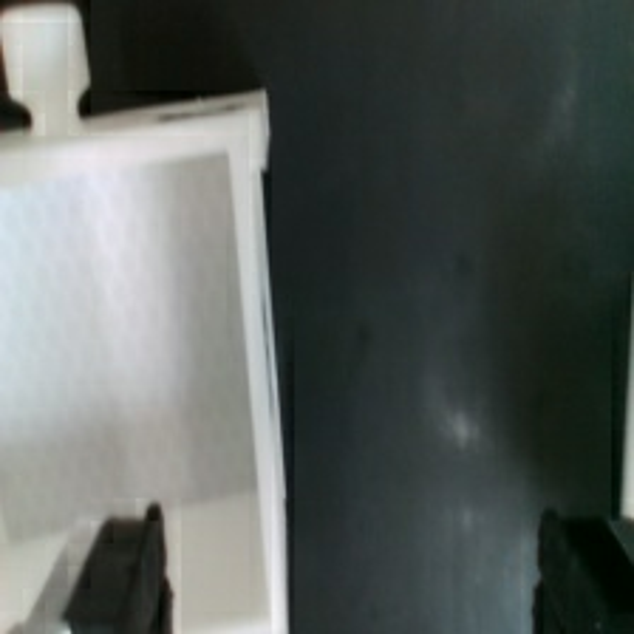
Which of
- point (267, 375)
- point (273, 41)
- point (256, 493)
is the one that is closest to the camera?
point (267, 375)

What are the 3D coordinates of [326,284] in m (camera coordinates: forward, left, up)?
(0.159, -0.002, 0.006)

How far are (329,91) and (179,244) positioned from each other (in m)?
0.058

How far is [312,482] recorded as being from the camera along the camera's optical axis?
17.2cm

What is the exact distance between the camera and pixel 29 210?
0.144 meters

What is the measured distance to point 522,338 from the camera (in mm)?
170

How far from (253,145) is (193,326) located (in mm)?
63

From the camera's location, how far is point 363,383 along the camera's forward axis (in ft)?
0.547

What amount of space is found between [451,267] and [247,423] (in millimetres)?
81

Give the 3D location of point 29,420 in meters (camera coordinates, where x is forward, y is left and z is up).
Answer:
(0.156, 0.101, -0.021)

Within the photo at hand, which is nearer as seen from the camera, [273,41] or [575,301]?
[273,41]

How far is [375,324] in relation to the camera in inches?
6.41

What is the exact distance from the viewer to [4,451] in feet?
0.514

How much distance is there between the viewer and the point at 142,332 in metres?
0.155

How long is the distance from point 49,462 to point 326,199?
0.364 feet

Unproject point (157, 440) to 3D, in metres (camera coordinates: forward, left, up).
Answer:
(0.161, 0.059, -0.026)

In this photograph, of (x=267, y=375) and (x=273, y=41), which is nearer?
(x=267, y=375)

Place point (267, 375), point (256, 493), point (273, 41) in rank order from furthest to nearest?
point (256, 493) → point (273, 41) → point (267, 375)

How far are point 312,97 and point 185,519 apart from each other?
0.311 feet

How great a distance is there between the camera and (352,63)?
147mm

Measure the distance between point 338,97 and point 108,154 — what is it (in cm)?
7.3

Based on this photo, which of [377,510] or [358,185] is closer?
[358,185]

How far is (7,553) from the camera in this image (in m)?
0.161
